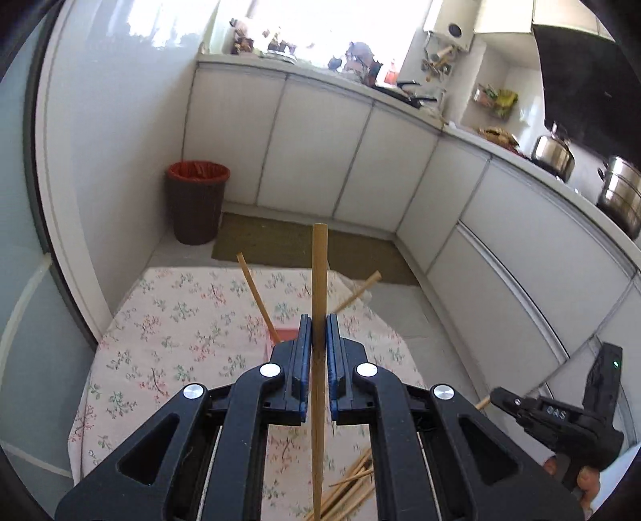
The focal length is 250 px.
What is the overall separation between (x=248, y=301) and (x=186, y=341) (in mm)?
149

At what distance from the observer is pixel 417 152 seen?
3.622 ft

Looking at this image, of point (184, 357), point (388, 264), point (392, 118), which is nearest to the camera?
point (184, 357)

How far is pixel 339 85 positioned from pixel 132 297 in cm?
104.8

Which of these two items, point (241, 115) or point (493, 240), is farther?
point (241, 115)

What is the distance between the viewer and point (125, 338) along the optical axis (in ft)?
1.030

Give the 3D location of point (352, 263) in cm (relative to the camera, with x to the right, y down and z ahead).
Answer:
(15.4, 0.8, 118.1)

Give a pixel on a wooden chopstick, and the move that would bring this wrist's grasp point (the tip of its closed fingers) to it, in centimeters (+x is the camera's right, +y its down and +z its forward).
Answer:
(320,280), offset (0.0, -2.5, -0.8)

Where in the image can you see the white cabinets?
(320, 148)

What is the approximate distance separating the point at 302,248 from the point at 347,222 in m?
0.334

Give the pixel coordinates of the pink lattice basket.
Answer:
(285, 336)

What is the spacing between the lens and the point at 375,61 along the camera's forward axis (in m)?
1.187

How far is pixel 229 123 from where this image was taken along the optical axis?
894 millimetres

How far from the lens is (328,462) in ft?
0.892

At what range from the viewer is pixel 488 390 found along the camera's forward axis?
65.2cm

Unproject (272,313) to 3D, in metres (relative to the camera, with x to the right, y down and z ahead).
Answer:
(-0.094, 0.101, 0.469)

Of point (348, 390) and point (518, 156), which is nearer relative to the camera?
point (348, 390)

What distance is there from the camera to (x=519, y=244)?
0.637m

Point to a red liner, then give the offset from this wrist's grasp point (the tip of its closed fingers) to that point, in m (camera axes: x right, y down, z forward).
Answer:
[198,172], offset (-0.529, -0.424, 0.800)

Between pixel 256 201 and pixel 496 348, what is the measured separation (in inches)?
48.07

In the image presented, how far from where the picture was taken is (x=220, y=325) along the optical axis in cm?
41.2
